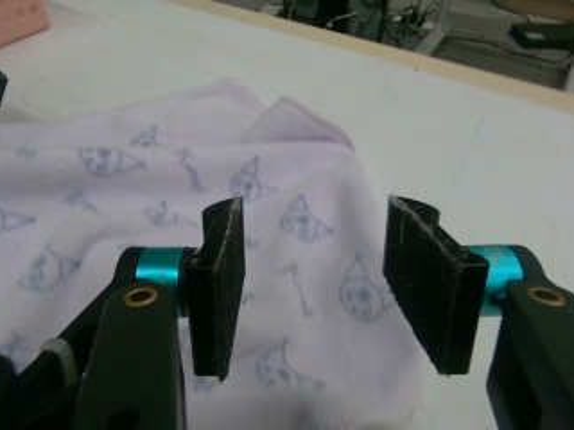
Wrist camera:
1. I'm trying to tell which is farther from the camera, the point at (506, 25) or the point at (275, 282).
point at (506, 25)
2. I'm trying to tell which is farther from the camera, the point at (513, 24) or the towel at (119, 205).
point at (513, 24)
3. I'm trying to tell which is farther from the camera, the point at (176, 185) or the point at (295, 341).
point at (176, 185)
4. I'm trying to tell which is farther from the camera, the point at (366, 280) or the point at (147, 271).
point at (366, 280)
